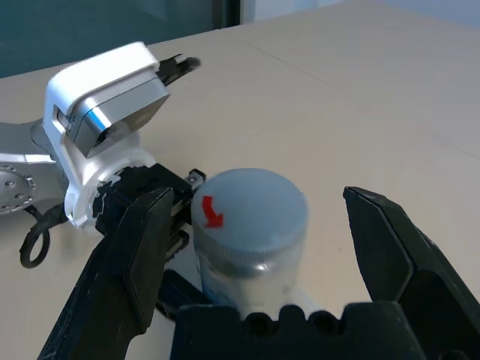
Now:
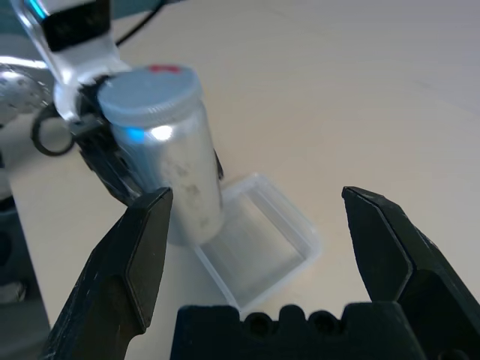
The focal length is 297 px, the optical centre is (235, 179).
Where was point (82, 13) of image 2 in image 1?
moved
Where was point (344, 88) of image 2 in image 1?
[361, 143]
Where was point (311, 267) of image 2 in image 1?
out of view
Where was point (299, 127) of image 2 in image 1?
[318, 192]
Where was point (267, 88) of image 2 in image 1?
[273, 140]
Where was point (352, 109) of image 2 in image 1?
[375, 170]
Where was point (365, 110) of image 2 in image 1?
[391, 171]
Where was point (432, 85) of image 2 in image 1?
[456, 142]
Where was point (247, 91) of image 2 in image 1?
[251, 144]
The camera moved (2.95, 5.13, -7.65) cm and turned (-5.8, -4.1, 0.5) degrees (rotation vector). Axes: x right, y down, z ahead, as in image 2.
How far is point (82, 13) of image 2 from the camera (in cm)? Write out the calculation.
Match in image 1: it moved, so can't triangulate
Estimated depth ≈ 18.1 cm
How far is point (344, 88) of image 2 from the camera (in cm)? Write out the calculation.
Match in image 1: (361, 143)
Lens distortion: small
Corrected for the turn = (361, 143) rotated by (5.8, 4.1, -0.5) degrees = (389, 109)
Parallax in x = 389 - 344 = 45 px
Pixels from centre = 389 - 235 = 154 px
Depth = (focal length · move right - pixels from centre · move ahead) / parallax = (297 · 2.95 - 154 · (-7.65)) / 45 = (876.15 - (-1178.1)) / 45 = 2054.25 / 45 = 45.6 cm
